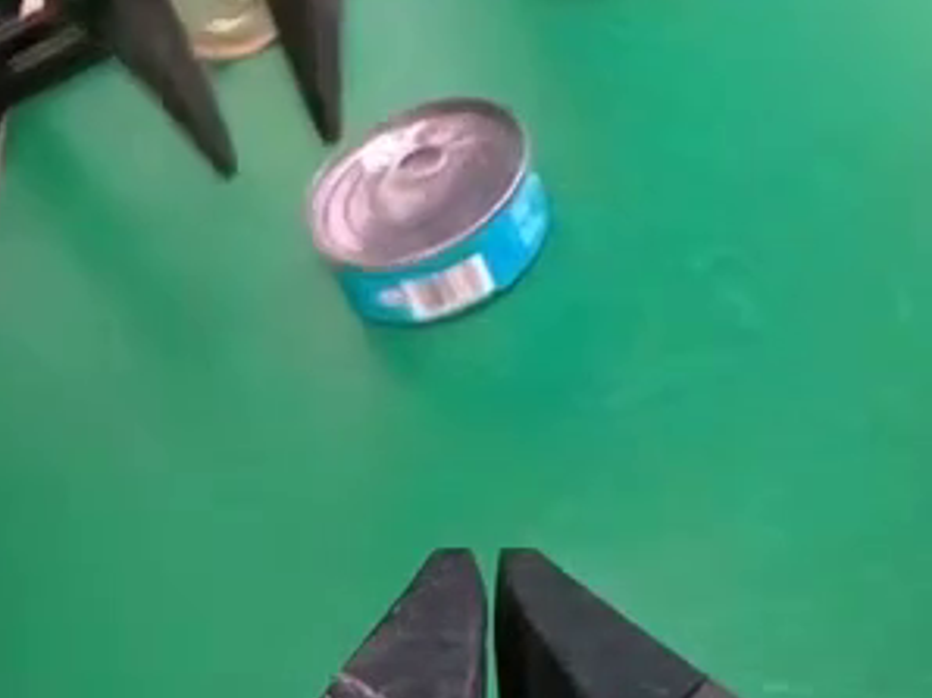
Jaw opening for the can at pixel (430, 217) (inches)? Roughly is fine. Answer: Approximately 3 in.
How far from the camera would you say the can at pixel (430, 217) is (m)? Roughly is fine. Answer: Approximately 0.35 m.
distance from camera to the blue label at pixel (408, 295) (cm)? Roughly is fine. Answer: Approximately 35 cm.
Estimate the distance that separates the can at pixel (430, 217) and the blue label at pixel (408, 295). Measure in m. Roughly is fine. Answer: Approximately 0.03 m.
